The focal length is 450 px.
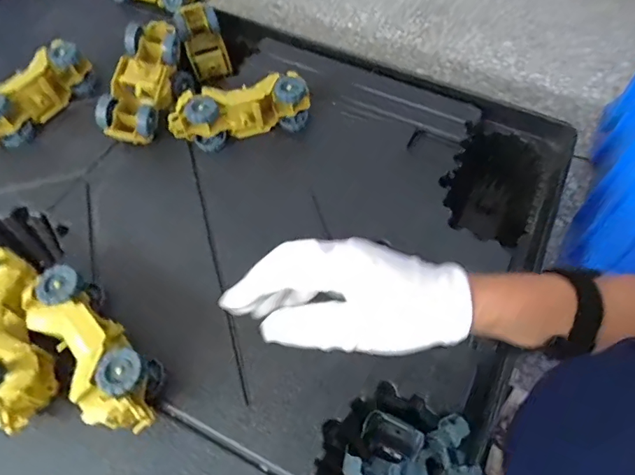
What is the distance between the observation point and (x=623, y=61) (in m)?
0.73

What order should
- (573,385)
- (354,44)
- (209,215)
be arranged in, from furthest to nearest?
1. (354,44)
2. (209,215)
3. (573,385)

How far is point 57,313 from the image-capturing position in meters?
0.44

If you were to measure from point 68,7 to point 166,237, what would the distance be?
0.48 m

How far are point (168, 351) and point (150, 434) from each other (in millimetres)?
77

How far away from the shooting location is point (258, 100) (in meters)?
0.56

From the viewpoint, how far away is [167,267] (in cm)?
52.1

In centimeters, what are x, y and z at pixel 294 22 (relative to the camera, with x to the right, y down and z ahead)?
(-4.4, -43.0, 89.1)

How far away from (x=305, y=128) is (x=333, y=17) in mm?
404

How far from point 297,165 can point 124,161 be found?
0.715ft

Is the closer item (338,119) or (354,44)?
(338,119)

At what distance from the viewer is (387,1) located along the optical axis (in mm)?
880

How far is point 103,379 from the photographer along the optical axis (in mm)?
407

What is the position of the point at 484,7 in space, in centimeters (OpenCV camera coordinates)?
(33.1, -45.8, 86.2)

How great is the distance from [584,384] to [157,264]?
1.432ft

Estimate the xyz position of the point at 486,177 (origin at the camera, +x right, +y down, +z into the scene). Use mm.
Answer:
(248, -89, 645)

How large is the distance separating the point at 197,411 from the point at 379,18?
798 millimetres

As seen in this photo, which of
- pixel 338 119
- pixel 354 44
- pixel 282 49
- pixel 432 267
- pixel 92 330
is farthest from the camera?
pixel 354 44

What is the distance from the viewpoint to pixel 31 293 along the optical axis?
0.45 meters

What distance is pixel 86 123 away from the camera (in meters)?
0.62

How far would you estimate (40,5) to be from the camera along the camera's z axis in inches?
29.48

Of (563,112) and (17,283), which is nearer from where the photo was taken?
(17,283)

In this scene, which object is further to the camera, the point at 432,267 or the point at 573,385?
the point at 432,267
